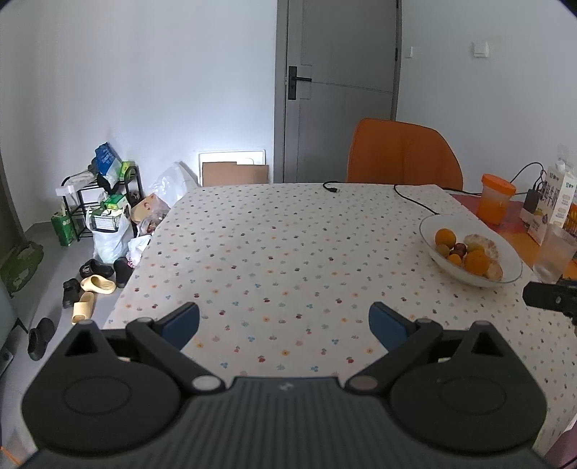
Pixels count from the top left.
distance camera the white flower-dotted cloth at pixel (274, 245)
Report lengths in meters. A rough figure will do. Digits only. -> 0.42
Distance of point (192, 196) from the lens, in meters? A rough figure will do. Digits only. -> 0.58
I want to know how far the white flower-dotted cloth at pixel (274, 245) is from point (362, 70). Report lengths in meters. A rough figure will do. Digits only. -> 1.70
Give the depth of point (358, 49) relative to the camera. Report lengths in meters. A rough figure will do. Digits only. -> 1.44
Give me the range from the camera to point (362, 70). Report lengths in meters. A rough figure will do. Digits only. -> 1.52
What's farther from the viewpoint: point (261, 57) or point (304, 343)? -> point (261, 57)
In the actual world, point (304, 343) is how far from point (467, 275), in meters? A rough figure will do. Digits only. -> 0.25
